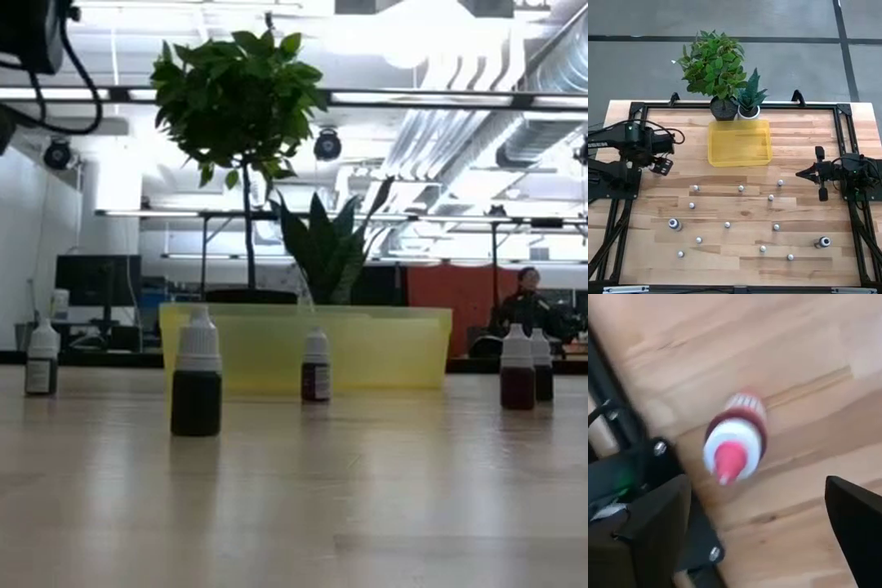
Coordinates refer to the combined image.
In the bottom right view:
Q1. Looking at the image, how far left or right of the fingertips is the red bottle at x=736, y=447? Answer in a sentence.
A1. The lateral move that lines the hand up with the red bottle at x=736, y=447 is 11 mm to the left.

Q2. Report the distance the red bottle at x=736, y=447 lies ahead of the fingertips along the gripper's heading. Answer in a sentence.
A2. The approach depth from the fingertips to the red bottle at x=736, y=447 is about 18 mm.

